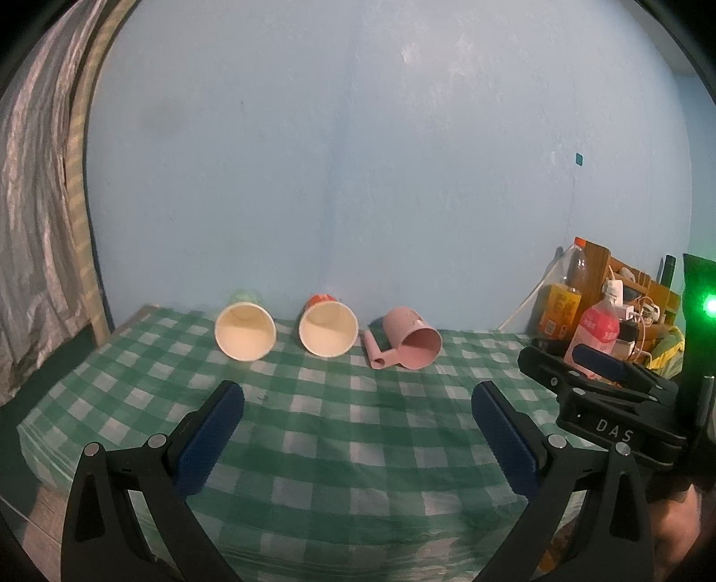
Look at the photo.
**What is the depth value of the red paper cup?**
About 18.1 inches from the camera.

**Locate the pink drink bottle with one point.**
(591, 334)

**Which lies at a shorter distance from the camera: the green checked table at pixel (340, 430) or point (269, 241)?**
The green checked table at pixel (340, 430), I think.

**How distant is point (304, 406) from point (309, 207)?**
Around 12.3 inches.

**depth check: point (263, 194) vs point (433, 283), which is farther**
Point (433, 283) is the farther one.

